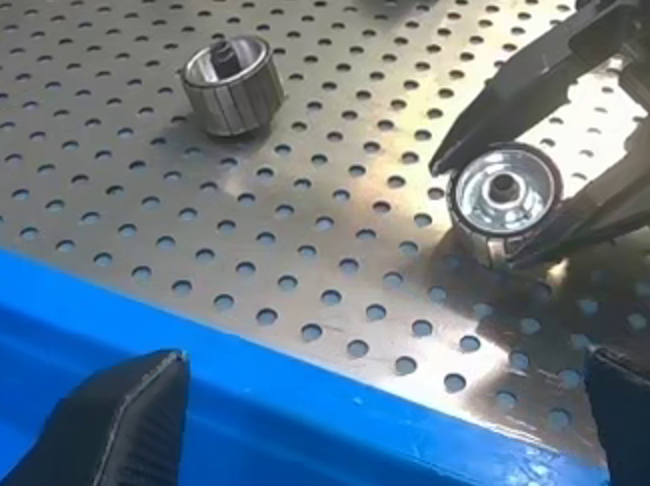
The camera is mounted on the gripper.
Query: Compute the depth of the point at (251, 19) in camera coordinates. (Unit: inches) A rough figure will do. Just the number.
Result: 15
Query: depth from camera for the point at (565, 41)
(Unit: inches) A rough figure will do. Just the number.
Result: 9
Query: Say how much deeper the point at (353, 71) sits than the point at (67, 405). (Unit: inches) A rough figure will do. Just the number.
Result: 10
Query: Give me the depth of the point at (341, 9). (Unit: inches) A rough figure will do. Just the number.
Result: 15
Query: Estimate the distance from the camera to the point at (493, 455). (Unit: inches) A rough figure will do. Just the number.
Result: 5
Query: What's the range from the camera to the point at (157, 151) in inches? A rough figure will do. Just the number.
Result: 12
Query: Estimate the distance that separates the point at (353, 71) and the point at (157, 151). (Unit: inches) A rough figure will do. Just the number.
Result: 4
